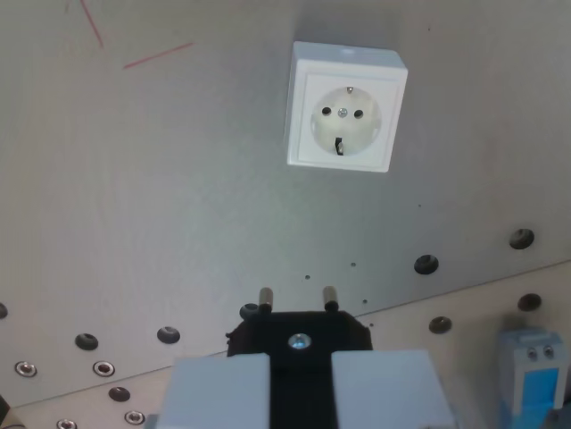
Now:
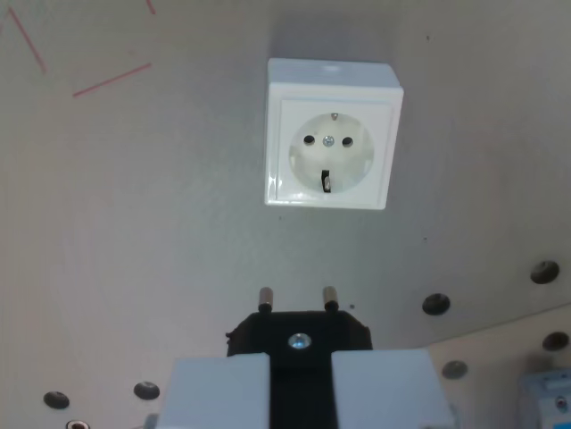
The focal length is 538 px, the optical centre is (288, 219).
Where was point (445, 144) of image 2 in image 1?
[440, 122]
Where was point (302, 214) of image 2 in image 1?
[314, 180]
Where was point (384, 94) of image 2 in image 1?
[392, 72]
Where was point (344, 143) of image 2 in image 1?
[356, 115]
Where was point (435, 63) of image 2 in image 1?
[434, 51]
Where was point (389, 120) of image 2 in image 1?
[395, 94]
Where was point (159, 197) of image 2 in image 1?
[191, 160]
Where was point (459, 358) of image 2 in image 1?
[445, 315]
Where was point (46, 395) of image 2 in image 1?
[77, 338]
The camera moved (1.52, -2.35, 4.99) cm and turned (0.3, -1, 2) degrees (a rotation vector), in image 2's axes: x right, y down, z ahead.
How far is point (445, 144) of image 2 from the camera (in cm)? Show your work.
Same point in image 1: (440, 122)
Lens distortion: small
Without the rotation = (440, 122) rotated by (-0.3, 1, -2) degrees = (447, 119)
Disparity in y = 119 - 144 = -25 px
Pixels from centre = 119 - 219 = -100 px
Depth = (focal length * move down - pixels from centre * move ahead) / disparity = (538 * (-2.35) - (-100) * 4.99) / (-25) = (-1264.3 - (-499)) / (-25) = -765.3 / (-25) = 30.6 cm
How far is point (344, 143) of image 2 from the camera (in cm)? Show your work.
Same point in image 1: (356, 115)
Lens distortion: small
Without the rotation = (356, 115) rotated by (-0.3, 1, -2) degrees = (362, 115)
Disparity in y = 115 - 143 = -28 px
Pixels from centre = 115 - 219 = -104 px
Depth = (focal length * move down - pixels from centre * move ahead) / disparity = (538 * (-2.35) - (-104) * 4.99) / (-28) = (-1264.3 - (-518.96)) / (-28) = -745.34 / (-28) = 26.6 cm
